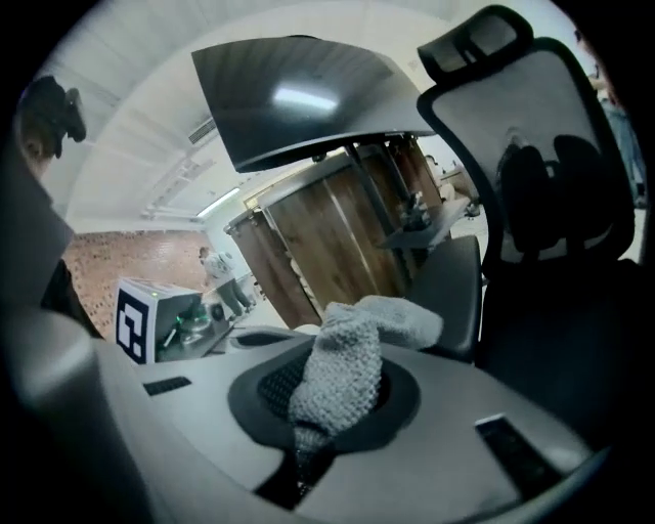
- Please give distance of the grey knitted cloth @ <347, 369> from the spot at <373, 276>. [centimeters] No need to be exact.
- 84cm.
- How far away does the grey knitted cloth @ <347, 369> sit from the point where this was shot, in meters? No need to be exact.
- 0.07m.
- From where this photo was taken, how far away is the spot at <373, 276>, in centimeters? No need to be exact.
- 87cm.
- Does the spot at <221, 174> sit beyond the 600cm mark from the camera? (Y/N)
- N.
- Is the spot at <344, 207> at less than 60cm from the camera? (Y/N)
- N.
